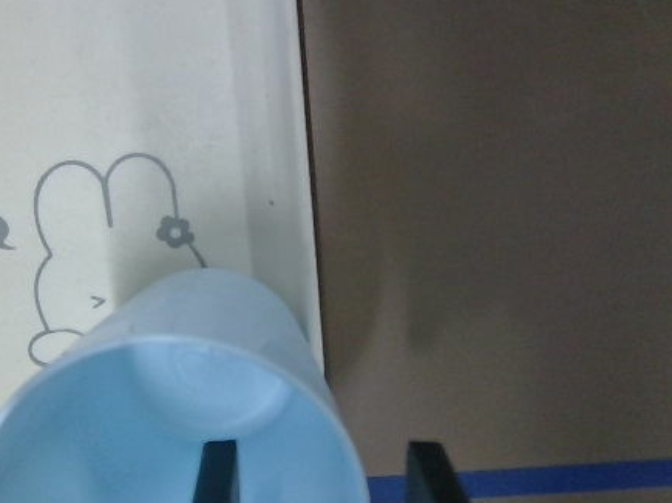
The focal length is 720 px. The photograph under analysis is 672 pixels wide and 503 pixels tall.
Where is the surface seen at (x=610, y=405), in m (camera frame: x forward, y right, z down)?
(0.233, 0.085, 0.048)

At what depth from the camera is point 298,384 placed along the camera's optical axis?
130mm

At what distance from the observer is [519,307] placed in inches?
8.78

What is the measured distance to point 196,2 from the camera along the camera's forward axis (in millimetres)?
192

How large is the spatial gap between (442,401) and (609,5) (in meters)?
0.126

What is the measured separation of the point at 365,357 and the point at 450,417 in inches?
1.33

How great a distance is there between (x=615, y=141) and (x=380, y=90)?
6.9cm

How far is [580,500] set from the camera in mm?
242

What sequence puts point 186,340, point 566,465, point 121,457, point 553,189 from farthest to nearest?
1. point 566,465
2. point 553,189
3. point 121,457
4. point 186,340

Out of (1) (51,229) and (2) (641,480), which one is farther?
(2) (641,480)

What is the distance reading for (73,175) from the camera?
20.2 centimetres

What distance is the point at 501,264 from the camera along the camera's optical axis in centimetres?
21.9

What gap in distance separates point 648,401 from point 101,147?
7.26 inches

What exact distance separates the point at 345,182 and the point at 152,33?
6.9 cm

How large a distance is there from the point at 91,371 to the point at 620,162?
16.1 cm

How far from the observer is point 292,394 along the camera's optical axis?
0.219m

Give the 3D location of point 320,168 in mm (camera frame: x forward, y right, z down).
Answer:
(208, -5, -24)

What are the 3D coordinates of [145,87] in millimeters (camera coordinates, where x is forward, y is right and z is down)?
(197, -53, -46)

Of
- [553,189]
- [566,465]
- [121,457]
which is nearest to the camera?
[121,457]

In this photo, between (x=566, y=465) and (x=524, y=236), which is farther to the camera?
(x=566, y=465)

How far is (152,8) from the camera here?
19.1cm

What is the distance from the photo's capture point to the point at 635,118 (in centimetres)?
21.0

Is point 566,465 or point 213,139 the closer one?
point 213,139
